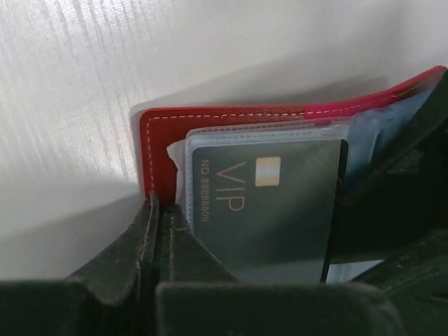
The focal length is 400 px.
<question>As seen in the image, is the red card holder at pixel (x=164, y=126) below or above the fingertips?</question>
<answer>above</answer>
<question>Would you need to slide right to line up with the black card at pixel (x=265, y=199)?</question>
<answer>yes</answer>
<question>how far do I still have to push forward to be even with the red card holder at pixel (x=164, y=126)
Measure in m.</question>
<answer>0.020 m</answer>
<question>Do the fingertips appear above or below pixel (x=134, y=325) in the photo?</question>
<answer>above</answer>
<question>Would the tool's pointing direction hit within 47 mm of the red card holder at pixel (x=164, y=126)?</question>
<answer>yes</answer>
